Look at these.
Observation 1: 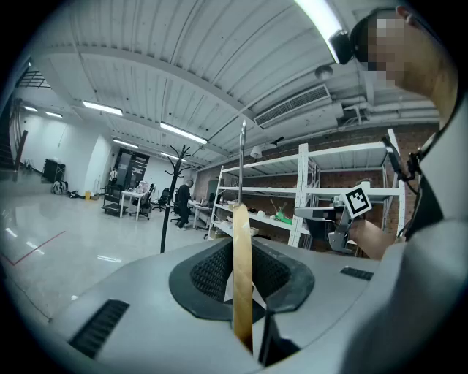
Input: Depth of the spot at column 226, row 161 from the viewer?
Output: about 13.0 ft
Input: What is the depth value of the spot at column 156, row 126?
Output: about 8.3 ft
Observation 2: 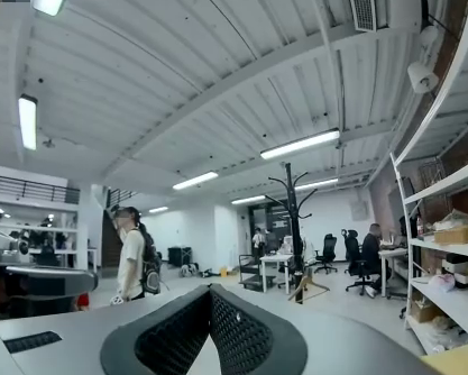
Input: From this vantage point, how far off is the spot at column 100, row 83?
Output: about 4.6 ft
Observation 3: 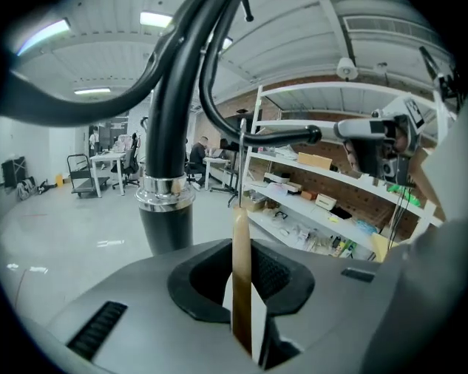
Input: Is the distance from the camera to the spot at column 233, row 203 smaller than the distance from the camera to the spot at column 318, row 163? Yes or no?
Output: no
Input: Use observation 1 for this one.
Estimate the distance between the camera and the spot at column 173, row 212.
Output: about 15.9 ft
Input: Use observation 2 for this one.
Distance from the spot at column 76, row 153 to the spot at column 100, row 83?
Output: about 6.6 ft
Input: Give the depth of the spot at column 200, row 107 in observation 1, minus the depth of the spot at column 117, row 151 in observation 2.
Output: -2.5 ft
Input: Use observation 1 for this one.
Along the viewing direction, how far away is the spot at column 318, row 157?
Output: about 3.7 ft
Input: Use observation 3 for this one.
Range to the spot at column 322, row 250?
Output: about 3.4 ft
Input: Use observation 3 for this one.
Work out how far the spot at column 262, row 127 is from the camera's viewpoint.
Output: about 4.9 ft
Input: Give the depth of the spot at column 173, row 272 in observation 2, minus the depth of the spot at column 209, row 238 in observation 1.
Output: 8.5 ft
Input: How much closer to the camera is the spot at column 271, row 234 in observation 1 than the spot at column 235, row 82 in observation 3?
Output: 1.0 ft
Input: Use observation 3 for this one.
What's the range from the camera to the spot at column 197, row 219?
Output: about 5.2 ft
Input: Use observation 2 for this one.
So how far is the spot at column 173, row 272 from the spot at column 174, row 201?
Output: about 8.5 ft
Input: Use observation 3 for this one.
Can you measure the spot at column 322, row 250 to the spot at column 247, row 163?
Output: about 4.9 ft
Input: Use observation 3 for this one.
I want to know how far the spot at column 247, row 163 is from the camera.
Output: about 5.1 ft
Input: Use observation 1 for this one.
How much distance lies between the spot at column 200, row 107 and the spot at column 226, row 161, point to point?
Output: about 7.1 ft
